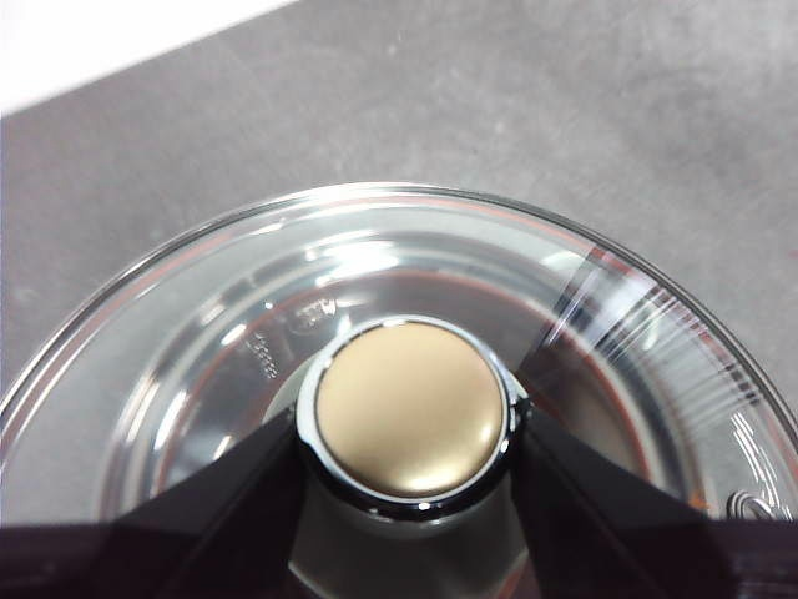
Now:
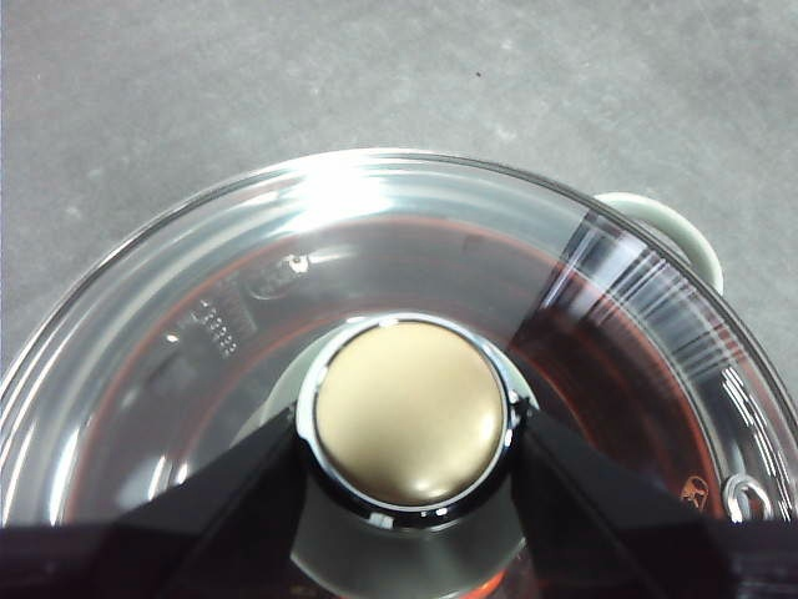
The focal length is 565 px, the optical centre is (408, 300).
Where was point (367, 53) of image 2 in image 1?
[382, 135]
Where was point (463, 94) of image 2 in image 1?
[462, 168]
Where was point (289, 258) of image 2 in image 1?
[321, 302]
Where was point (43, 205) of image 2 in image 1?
[112, 262]
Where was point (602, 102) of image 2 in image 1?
[581, 174]
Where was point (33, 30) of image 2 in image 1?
[102, 117]
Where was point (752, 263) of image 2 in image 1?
[711, 309]
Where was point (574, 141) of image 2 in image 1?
[556, 207]
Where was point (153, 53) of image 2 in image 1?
[204, 136]
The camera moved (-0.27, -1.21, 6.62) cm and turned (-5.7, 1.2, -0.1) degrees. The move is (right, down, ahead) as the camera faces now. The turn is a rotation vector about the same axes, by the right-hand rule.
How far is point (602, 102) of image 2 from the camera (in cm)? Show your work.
Same point in image 1: (581, 174)
Lens distortion: small
Without the rotation = (581, 174) rotated by (5.7, -1.2, 0.1) degrees = (573, 115)
Parallax in x = 573 − 602 = -29 px
Pixels from centre = 573 − 408 = 165 px
Depth = (focal length × move right − pixels from centre × move ahead) ÷ parallax = (565 × (-0.27) − 165 × 6.62) ÷ (-29) = (-152.55 − 1092.3) ÷ (-29) = -1244.85 ÷ (-29) = 42.9 cm
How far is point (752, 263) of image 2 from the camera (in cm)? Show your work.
Same point in image 1: (711, 309)
Lens distortion: small
Without the rotation = (711, 309) rotated by (5.7, -1.2, 0.1) degrees = (697, 253)
Parallax in x = 697 − 752 = -55 px
Pixels from centre = 697 − 408 = 289 px
Depth = (focal length × move right − pixels from centre × move ahead) ÷ parallax = (565 × (-0.27) − 289 × 6.62) ÷ (-55) = (-152.55 − 1913.18) ÷ (-55) = -2065.73 ÷ (-55) = 37.6 cm
